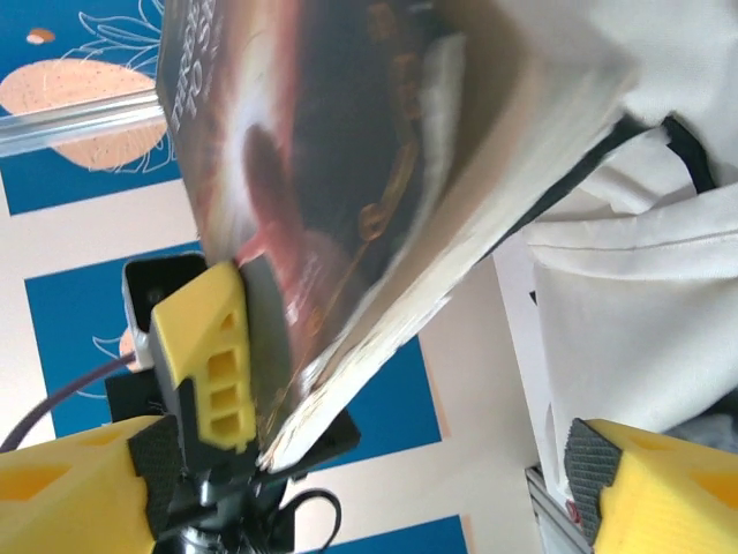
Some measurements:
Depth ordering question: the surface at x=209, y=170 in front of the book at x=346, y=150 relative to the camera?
No
